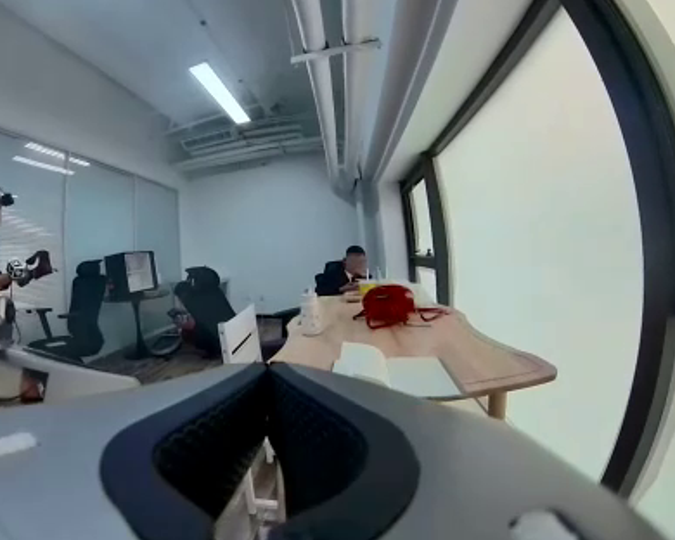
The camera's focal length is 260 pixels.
> Find the depth of the spot at (355, 192). Give it in meters.
3.78 meters.
> between the spot at (412, 44) and the spot at (288, 49) which is further from camera
The spot at (288, 49).
> I want to know how far the spot at (109, 134) is from the camera. Give it in meters.
2.16 meters.
> Depth of the spot at (241, 63) from the viewer? Give it in meters.
2.28 meters.
> Where along the depth axis is the spot at (421, 312), counting from the camera? Give it in meters.
1.22 meters.
> Work out how far the spot at (253, 341) is from the camera's viewpoint. Give it in meters.
1.10 meters.
